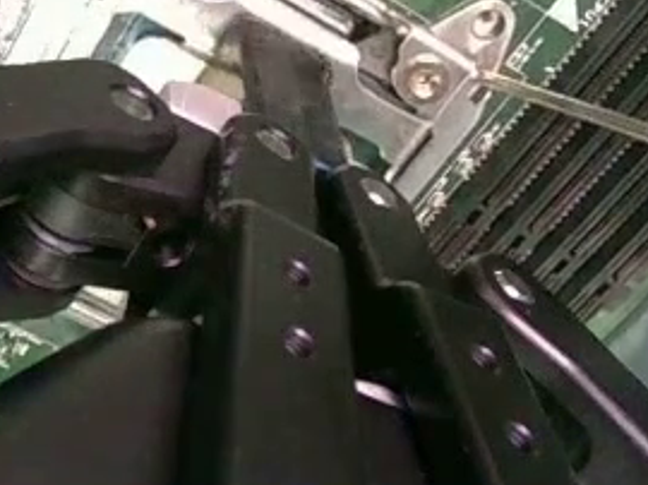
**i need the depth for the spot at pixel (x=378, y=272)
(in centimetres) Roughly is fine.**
11 centimetres.

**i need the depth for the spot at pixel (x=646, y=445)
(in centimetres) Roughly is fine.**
11 centimetres.

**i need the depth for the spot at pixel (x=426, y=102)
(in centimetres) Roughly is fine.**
16 centimetres.

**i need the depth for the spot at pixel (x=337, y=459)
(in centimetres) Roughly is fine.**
7 centimetres.

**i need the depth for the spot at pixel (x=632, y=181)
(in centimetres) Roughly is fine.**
18 centimetres.

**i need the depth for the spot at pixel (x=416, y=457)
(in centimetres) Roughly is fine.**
9 centimetres.

